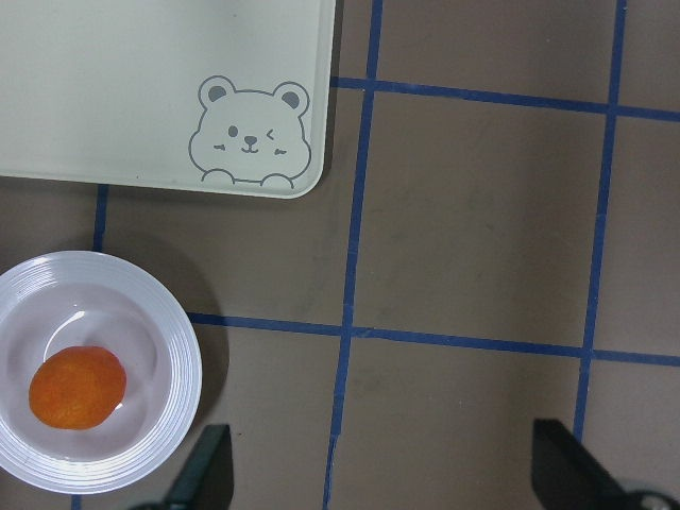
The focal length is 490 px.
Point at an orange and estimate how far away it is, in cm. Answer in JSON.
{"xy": [77, 388], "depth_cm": 41.2}
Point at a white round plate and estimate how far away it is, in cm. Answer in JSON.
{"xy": [65, 300], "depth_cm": 46.0}
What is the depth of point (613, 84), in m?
0.48
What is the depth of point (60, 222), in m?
0.48
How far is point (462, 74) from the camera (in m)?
0.48
